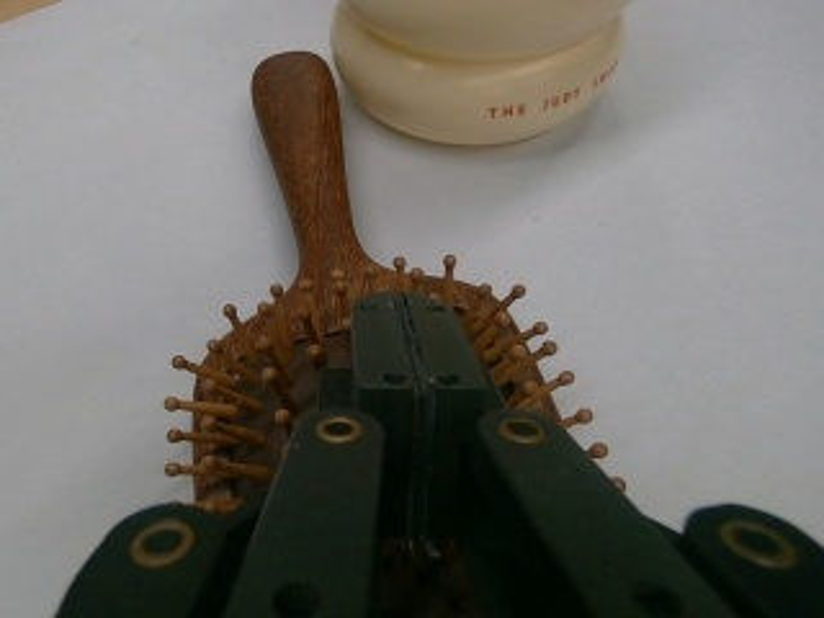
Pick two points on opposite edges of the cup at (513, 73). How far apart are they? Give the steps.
True size: about 8.9 cm
Edges: (341, 73), (611, 73)
Size in pixels = 611 - 341 = 270 px
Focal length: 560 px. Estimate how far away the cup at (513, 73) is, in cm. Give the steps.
Distance from the camera = focal length * true size / size in pixels = 560 * 8.9 / 270 = 18.5 cm
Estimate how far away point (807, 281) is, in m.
0.157
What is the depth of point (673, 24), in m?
0.228
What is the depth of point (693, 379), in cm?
14.4
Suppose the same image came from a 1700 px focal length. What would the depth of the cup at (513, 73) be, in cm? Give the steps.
Distance from the camera = focal length * true size / size in pixels = 1700 * 8.9 / 270 = 56.0 cm
